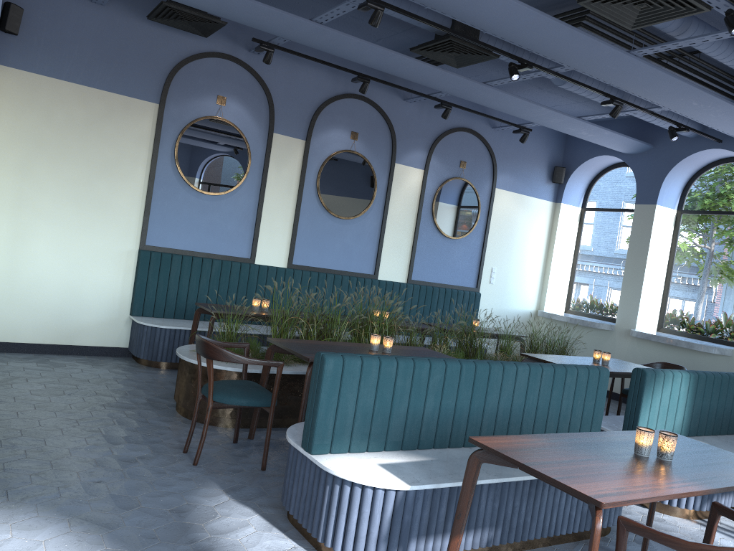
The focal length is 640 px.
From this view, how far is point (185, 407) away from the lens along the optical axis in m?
4.89

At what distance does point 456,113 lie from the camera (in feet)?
28.5

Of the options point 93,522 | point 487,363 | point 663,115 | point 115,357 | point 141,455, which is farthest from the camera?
point 663,115

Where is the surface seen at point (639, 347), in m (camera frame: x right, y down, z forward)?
(3.61, 0.95, 8.42)

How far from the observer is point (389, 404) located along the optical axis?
3330 mm

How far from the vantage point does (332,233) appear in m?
7.88

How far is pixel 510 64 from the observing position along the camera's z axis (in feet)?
19.5

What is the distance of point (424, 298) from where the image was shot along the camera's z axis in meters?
8.65

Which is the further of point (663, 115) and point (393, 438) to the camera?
point (663, 115)

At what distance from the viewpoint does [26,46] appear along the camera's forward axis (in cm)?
596

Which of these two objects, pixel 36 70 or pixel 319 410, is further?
pixel 36 70

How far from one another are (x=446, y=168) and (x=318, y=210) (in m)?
2.04

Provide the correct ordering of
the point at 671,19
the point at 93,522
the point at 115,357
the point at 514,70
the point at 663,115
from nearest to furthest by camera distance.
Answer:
the point at 93,522
the point at 671,19
the point at 514,70
the point at 115,357
the point at 663,115

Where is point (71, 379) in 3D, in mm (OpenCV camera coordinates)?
(-2566, 905, 5517)

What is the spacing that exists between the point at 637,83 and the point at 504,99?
165 centimetres

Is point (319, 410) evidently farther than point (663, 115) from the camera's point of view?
No

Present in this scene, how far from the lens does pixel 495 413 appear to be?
3.75 meters

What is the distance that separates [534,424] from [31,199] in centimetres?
507

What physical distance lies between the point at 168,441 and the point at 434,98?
17.3 feet

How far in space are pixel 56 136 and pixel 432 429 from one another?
15.8ft

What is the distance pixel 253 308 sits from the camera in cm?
616

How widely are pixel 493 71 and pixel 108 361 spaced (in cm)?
552

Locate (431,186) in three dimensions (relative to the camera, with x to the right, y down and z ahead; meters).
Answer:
(0.88, -1.21, 8.61)
